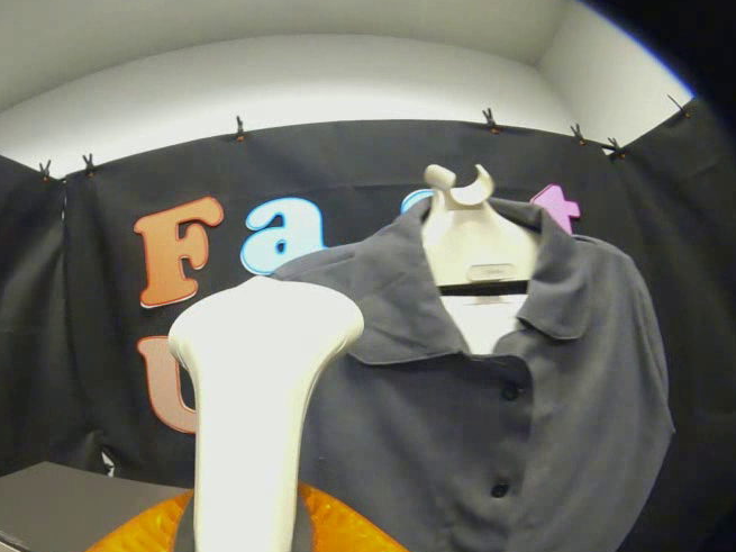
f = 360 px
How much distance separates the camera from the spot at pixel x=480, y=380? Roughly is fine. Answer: Approx. 0.25m.
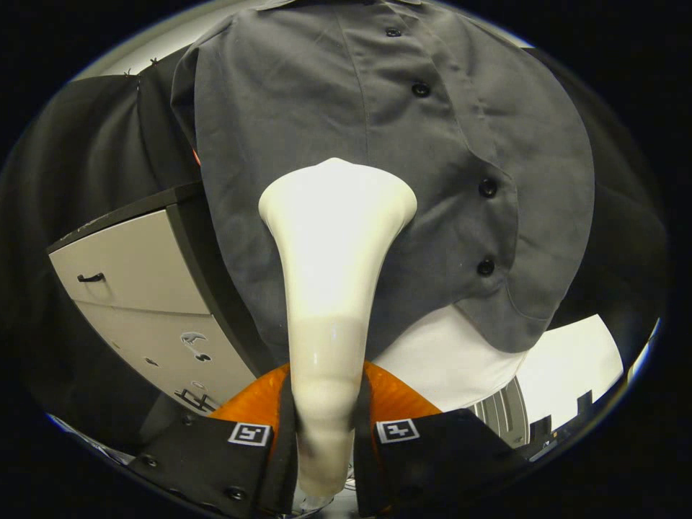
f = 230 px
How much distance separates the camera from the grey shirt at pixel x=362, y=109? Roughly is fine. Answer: Approx. 0.15m.
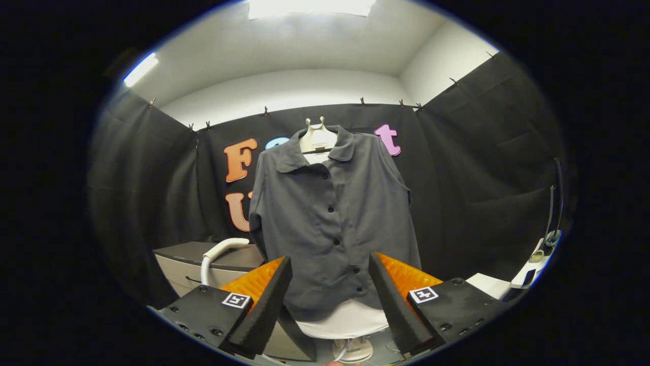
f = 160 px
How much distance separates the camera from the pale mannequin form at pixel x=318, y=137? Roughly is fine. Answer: Approx. 0.53m.
